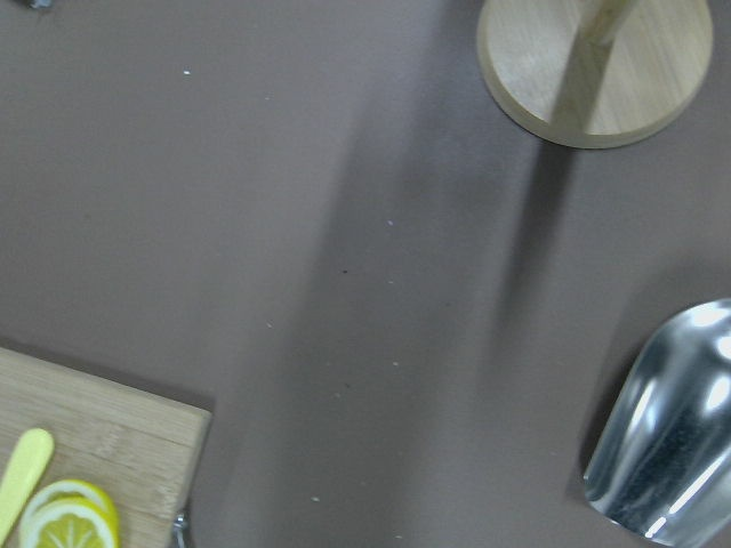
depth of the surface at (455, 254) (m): 0.34
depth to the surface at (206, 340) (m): 0.35
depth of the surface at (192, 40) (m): 0.38
